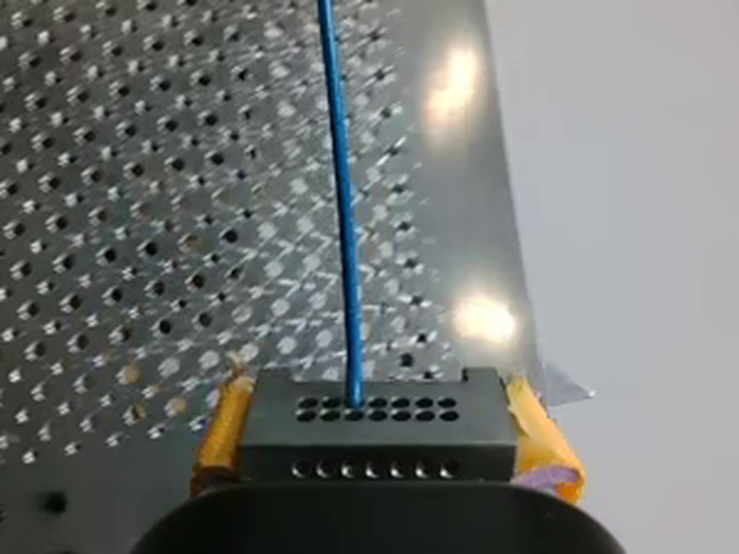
Distance of the black connector at column 378, row 422 from the lens? Tell me briefly. Looks like 11.0 centimetres.
Guess how far the spot at column 481, row 355 is from the lens. Tell me briefly. 39.4 centimetres or so.
Let me know the depth of the spot at column 373, row 89. Tell me briefly. 39.1 centimetres, roughly.
